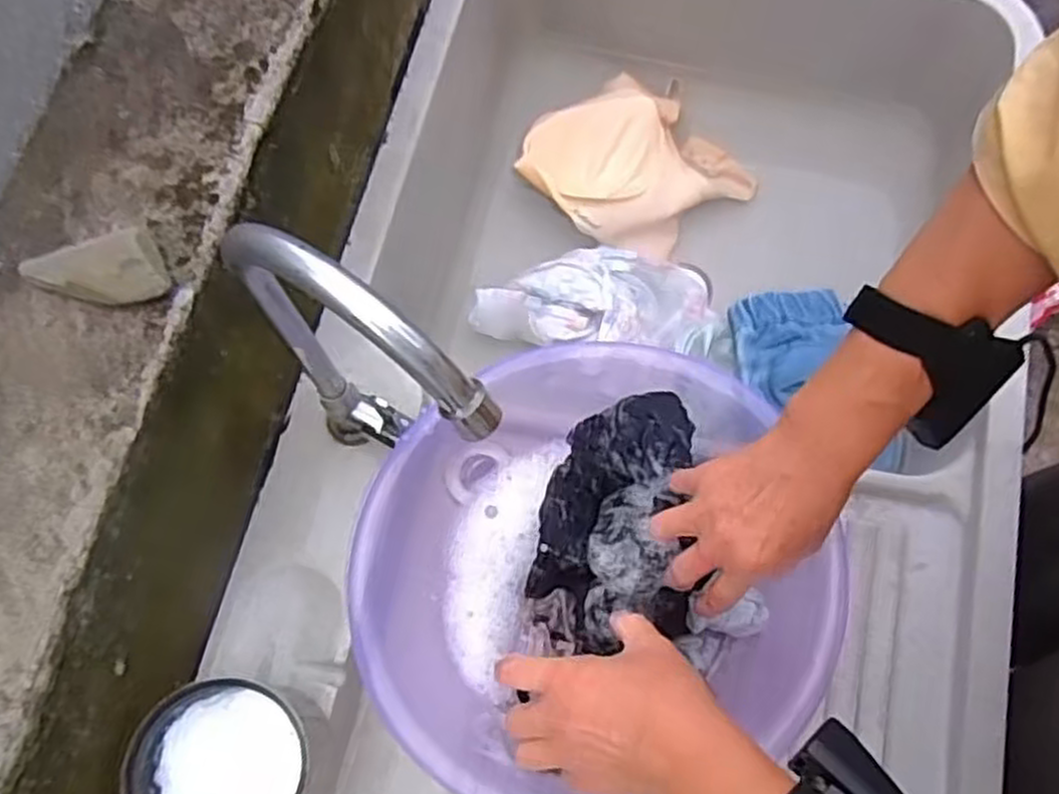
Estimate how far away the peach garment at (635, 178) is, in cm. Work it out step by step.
Edges: (541, 116), (672, 255)
Actual span ≈ 20.7 cm
Span in the image = sqrt((672 - 541)^2 + (255 - 116)^2) = 191 px
Focal length ≈ 800 px
Depth = focal length * actual span / span in the image = 800 * 20.7 / 191 = 86.7 cm
